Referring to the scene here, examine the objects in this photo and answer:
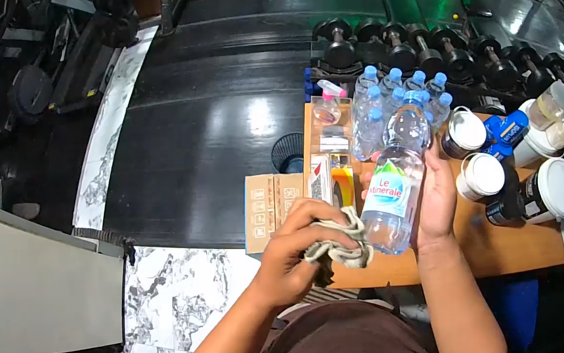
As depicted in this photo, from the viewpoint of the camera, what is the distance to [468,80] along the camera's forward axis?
2.971 feet

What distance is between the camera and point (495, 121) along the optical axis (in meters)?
0.762

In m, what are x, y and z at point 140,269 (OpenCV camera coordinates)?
(-0.892, 0.549, 1.631)

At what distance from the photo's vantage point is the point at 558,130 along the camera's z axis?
60.0cm

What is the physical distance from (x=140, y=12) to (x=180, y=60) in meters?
0.638

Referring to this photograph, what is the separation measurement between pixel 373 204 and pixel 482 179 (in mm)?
584

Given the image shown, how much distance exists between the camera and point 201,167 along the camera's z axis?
1.772 m

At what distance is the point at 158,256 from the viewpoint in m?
1.641

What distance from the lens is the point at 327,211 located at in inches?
12.79

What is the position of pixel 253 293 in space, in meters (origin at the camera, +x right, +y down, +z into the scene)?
(-0.038, 0.141, 0.343)

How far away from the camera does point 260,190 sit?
1.327m

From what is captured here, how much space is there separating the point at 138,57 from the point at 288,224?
260.6 cm

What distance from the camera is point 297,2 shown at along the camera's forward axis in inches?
95.60

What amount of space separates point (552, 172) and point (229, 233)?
4.965 feet

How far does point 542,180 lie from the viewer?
62.5 centimetres

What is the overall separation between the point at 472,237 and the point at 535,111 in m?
0.450

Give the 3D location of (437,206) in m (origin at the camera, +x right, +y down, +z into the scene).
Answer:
(0.183, 0.034, 0.318)

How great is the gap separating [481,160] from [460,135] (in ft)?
0.320
